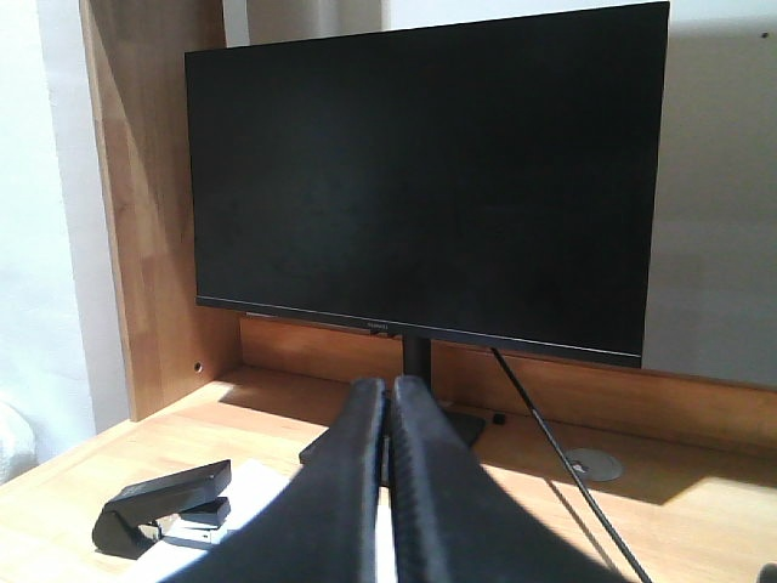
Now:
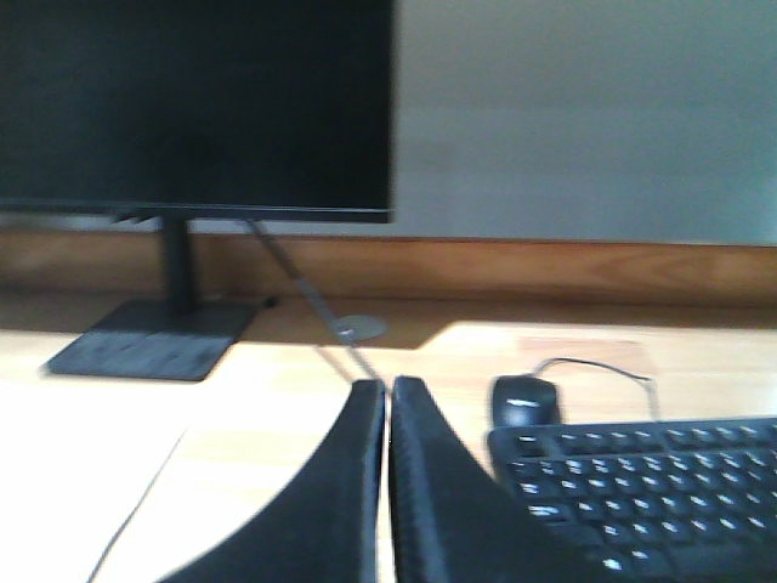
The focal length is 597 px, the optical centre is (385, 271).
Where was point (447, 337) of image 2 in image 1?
[698, 495]
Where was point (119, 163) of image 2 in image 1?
[381, 282]
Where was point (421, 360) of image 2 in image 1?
[667, 519]
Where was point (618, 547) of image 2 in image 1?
out of view
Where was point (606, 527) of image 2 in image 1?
out of view
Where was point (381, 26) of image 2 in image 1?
[646, 171]
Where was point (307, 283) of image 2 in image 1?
[537, 404]
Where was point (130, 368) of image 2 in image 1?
hidden
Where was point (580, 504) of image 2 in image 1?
out of view
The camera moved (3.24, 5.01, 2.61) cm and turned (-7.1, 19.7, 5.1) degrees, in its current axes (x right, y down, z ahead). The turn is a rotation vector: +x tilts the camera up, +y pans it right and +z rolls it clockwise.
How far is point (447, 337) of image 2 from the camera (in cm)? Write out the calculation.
Match in image 1: (698, 495)
Lens distortion: small
With the camera's turn undone = (698, 495) rotated by (7.1, -19.7, -5.1) degrees = (475, 378)
Disparity in y = 378 - 337 = 41 px
Pixels from centre = 378 - 271 = 107 px
Depth = (focal length · move down - pixels from centre · move ahead) / disparity = (597 · 5.01 - 107 · 2.61) / 41 = (2990.97 - 279.27) / 41 = 2711.7 / 41 = 66.1 cm
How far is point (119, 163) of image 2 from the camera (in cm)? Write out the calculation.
Match in image 1: (381, 282)
Lens distortion: small
With the camera's turn undone = (381, 282) rotated by (7.1, -19.7, -5.1) degrees = (164, 215)
Disparity in y = 215 - 163 = 52 px
Pixels from centre = 215 - 271 = -56 px
Depth = (focal length · move down - pixels from centre · move ahead) / disparity = (597 · 5.01 - (-56) · 2.61) / 52 = (2990.97 - (-146.16)) / 52 = 3137.13 / 52 = 60.3 cm
